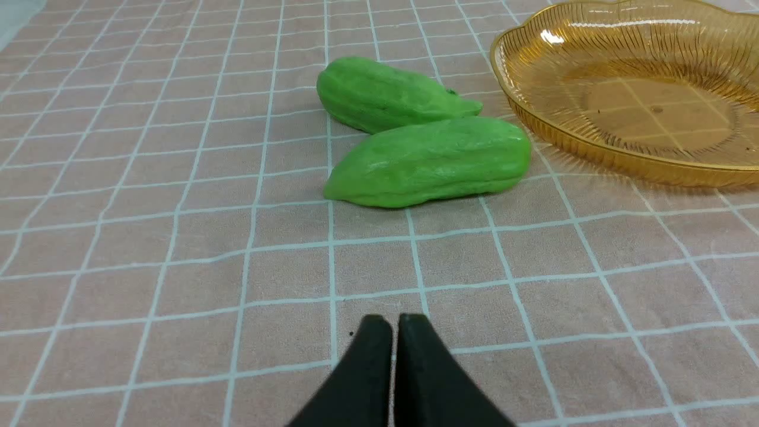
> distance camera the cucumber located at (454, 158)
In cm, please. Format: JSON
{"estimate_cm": 31.3}
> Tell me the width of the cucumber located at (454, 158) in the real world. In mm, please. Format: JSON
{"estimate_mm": 46}
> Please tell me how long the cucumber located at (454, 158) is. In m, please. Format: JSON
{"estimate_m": 0.126}
